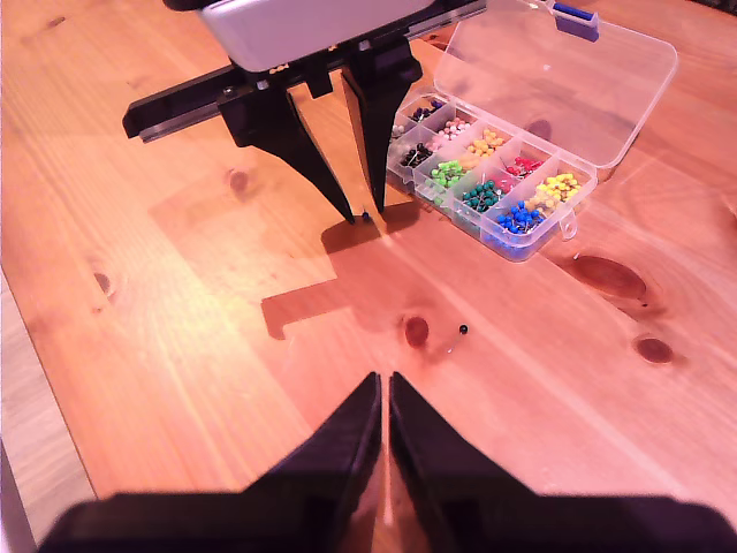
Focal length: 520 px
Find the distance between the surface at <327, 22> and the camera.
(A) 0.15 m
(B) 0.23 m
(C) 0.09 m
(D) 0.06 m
(A)
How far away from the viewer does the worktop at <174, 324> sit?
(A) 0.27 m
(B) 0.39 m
(A)
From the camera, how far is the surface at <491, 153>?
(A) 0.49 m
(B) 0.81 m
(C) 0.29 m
(C)
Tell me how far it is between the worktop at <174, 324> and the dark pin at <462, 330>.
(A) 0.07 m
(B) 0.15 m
(B)
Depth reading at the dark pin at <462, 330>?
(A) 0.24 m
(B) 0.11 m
(A)
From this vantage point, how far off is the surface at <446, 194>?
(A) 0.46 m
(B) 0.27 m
(B)
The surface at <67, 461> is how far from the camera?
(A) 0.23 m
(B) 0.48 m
(A)
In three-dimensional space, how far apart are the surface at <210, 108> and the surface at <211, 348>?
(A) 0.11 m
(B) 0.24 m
(A)
